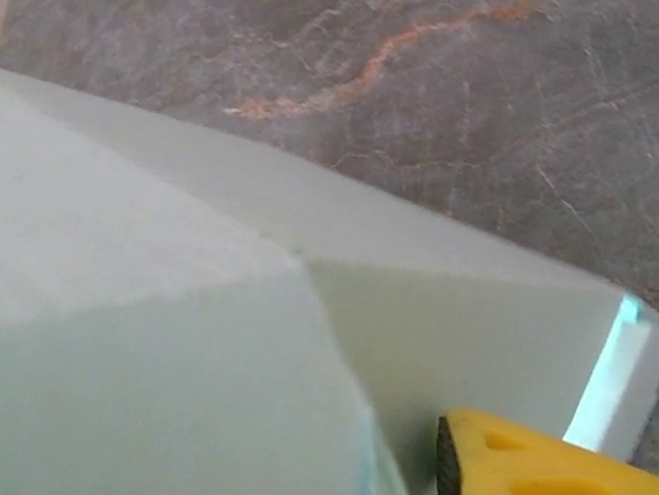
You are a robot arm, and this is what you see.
When you look at this photo, can you tell me which of the two, the spot at pixel (180, 51) or the spot at pixel (38, 34), is positioned farther away from the camera that took it?
the spot at pixel (38, 34)

Find which of the spot at pixel (346, 120) and the spot at pixel (611, 198) lies farther from the camera.
the spot at pixel (346, 120)

How far off is the spot at pixel (180, 51) from the spot at pixel (628, 202), in centimetres?
about 26.3 cm

